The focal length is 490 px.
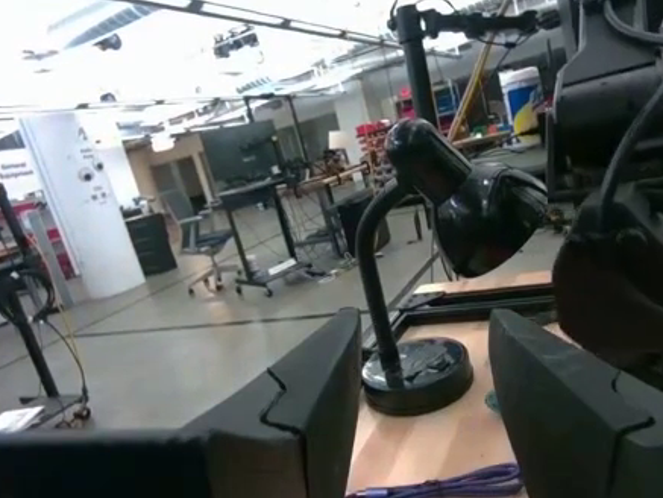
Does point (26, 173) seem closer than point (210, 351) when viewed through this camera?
No

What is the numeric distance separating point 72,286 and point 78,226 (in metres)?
0.74

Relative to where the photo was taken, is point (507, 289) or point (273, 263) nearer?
point (507, 289)

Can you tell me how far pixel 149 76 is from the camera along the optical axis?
523.2cm

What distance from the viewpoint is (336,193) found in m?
5.01

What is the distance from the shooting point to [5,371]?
3822mm

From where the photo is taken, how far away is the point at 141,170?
572.6 cm

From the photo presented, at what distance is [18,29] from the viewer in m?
4.32

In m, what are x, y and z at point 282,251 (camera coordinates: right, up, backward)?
(-0.461, -0.021, -4.909)

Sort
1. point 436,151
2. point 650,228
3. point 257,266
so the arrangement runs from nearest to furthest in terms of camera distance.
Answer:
1. point 650,228
2. point 436,151
3. point 257,266

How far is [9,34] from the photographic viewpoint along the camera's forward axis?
4.31 meters

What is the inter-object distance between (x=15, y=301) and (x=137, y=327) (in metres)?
1.61

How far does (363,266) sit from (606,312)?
33.9 cm

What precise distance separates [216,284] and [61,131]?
2.27 m

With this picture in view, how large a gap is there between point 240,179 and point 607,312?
4.11m

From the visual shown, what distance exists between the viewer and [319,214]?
511.8 cm

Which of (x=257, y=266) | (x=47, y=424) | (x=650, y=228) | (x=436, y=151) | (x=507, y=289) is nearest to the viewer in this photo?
(x=650, y=228)

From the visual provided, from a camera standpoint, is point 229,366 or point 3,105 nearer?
point 229,366

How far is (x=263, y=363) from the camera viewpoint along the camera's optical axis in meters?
2.92

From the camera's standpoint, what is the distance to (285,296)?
406.1 centimetres

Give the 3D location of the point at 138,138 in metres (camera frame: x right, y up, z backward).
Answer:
(-2.074, 1.198, -5.555)

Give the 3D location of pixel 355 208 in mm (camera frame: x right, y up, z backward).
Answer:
(231, 364, -4455)

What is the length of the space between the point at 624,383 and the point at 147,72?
578.6 centimetres
